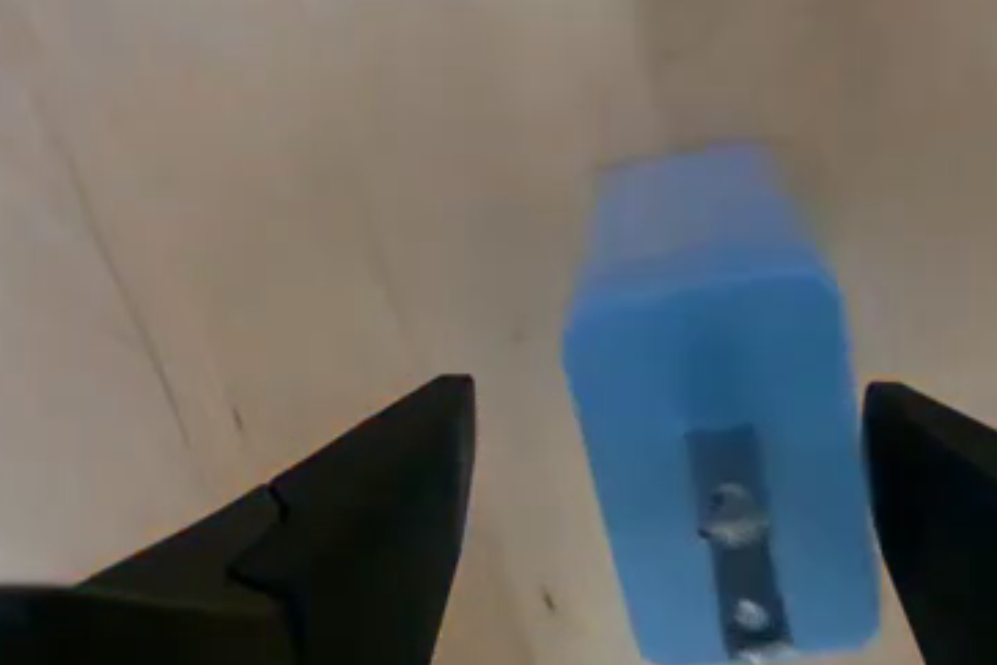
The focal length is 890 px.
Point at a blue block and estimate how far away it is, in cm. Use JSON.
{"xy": [704, 336], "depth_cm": 9.7}
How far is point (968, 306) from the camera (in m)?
0.139
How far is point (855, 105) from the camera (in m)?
0.129
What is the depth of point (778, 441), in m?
0.100
